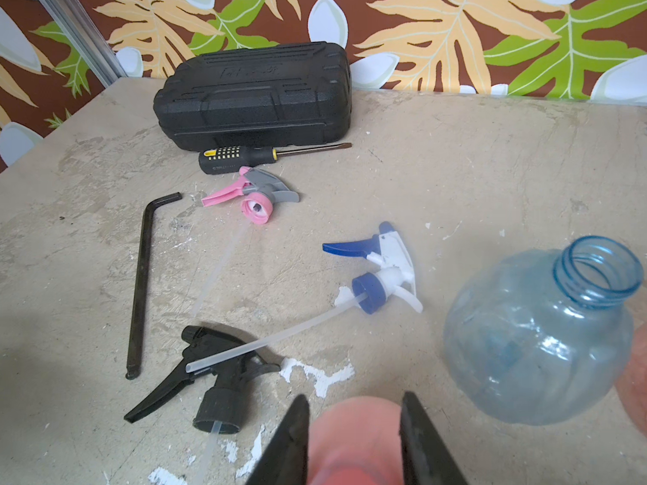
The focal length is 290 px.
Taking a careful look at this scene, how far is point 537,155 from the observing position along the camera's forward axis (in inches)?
12.40

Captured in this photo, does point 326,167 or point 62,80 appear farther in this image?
point 62,80

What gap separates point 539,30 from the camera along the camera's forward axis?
1.140 feet

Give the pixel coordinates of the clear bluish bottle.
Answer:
(544,337)

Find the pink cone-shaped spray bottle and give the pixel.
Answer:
[357,458]

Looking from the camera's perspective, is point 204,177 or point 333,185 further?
point 204,177

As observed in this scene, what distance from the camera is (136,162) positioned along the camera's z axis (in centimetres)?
44.0

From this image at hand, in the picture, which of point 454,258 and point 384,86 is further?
point 384,86

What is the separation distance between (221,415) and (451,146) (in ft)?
1.149

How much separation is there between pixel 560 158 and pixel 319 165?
28.4 cm

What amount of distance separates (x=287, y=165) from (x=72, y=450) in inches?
12.36

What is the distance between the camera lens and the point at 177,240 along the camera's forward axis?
0.342 metres

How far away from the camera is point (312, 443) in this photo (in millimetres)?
102

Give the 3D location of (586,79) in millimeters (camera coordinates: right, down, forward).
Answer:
(364, -210, 365)

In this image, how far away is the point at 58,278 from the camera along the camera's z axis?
34.2 cm

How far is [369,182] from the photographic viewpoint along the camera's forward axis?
340 millimetres

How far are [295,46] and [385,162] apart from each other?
0.207m

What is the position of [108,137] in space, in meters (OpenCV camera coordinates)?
(-0.332, -0.153, 0.491)

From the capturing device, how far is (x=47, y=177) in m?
0.454
